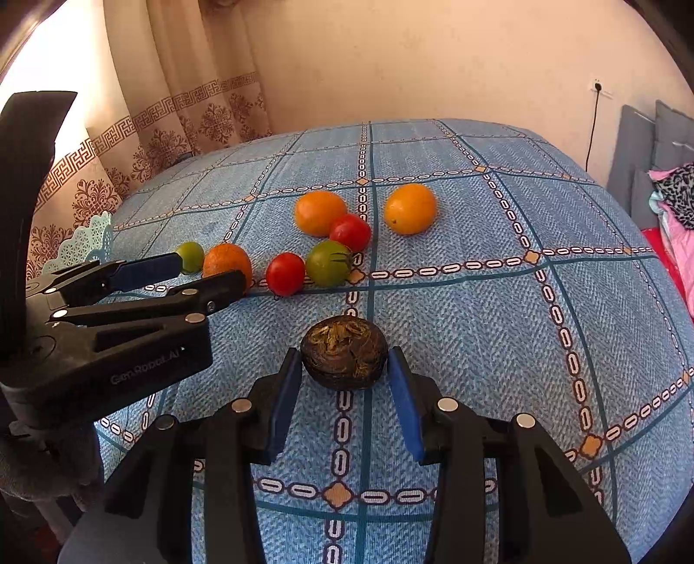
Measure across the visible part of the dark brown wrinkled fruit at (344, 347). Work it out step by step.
Physical size ≈ 3.5 cm
Edge pixels: (344, 314), (344, 390)
Size in the image = 390 - 314 = 76 px
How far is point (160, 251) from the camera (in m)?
0.24
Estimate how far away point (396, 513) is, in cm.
8.2
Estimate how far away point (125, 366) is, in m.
0.06
